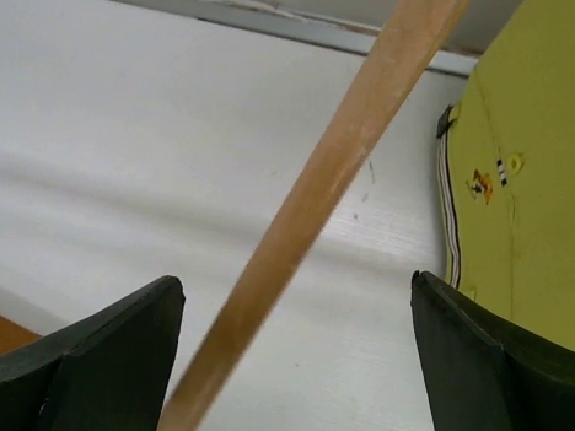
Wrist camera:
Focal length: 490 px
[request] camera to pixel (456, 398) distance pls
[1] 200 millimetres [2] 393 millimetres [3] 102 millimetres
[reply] 3
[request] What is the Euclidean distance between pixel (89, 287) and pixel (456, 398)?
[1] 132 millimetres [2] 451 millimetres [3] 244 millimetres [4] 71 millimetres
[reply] 2
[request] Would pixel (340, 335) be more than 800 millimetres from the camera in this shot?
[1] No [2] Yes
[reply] 1
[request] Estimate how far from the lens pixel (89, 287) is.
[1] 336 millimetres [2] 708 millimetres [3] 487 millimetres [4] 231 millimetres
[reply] 3
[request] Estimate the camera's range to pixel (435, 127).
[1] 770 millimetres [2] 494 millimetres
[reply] 2
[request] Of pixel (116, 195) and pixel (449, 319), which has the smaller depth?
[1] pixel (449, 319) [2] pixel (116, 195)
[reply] 1
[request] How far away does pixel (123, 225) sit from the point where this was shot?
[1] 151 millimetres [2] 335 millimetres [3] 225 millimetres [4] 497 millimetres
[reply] 4
